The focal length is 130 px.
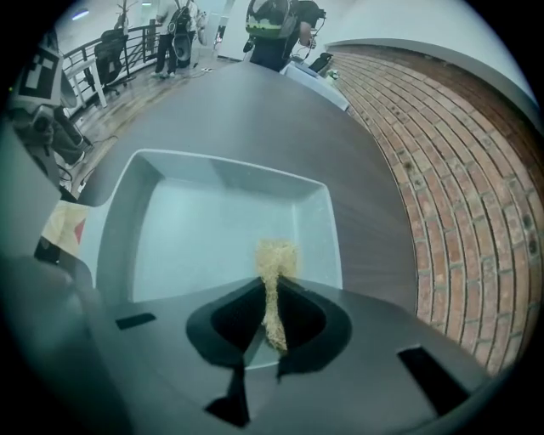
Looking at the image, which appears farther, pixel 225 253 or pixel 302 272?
pixel 302 272

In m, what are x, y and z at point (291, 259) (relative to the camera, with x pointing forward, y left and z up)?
(0.114, -0.019, -0.042)

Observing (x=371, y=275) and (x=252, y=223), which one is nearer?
(x=252, y=223)

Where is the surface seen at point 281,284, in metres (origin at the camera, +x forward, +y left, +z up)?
(0.092, -0.009, -0.054)

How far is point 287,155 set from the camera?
192 mm

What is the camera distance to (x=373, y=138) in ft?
1.808

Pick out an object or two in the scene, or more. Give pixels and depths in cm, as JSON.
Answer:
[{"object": "pan floor", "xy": [204, 234], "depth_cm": 11.2}]

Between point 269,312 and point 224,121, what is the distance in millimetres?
257

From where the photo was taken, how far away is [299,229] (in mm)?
150

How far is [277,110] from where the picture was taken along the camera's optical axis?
0.238m

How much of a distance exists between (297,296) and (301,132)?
277 mm

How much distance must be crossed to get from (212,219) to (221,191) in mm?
33

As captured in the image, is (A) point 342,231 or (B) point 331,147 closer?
(A) point 342,231

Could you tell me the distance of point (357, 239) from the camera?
0.189 meters

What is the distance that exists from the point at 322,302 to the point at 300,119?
13.45 inches

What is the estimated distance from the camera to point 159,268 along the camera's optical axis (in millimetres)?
87

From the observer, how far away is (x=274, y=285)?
0.100 meters

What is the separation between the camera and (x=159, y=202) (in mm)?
104
